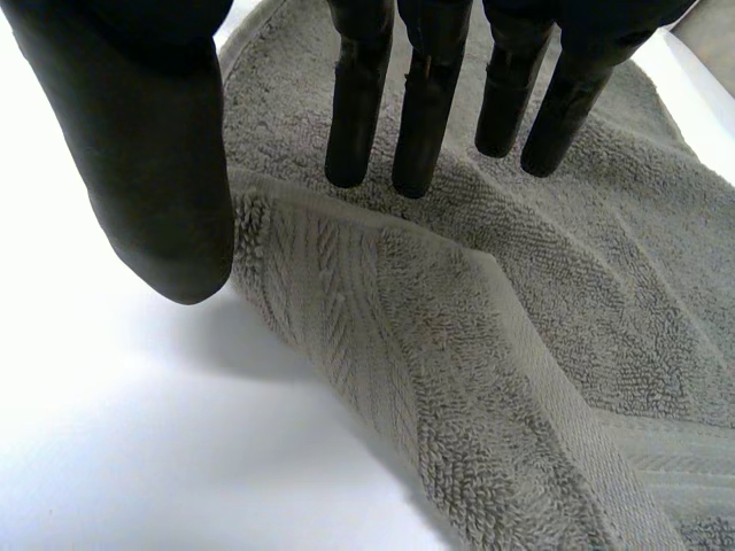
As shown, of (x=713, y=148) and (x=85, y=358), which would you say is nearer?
(x=85, y=358)

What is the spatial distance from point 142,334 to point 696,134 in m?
0.597

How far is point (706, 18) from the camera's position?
76.2cm

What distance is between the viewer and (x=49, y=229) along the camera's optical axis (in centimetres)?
16.0

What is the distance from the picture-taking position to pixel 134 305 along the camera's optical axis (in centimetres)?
15.4

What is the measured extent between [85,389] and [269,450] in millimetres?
59

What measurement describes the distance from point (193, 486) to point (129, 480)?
0.018m

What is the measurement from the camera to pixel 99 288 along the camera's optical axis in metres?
0.154

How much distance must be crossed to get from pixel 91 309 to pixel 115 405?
1.36 inches

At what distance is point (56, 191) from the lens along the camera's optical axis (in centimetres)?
16.7

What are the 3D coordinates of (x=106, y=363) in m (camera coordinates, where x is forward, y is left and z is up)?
(0.143, 0.082, -0.029)

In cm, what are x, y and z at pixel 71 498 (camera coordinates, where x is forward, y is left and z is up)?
(12.4, 8.0, -6.3)

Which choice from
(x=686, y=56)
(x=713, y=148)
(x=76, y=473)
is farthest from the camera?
(x=686, y=56)

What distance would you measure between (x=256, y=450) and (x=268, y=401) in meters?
0.016

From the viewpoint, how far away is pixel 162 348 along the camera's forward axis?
14.9cm

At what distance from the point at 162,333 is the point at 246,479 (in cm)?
5.5

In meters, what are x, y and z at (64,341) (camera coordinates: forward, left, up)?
(0.143, 0.095, -0.022)

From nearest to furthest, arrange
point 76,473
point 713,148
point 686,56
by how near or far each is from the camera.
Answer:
point 76,473 → point 713,148 → point 686,56

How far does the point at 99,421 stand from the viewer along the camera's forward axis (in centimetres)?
13.4

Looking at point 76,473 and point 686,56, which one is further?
point 686,56

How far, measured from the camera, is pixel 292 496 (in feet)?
0.451

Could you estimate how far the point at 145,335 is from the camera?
0.150m

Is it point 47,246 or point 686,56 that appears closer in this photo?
point 47,246
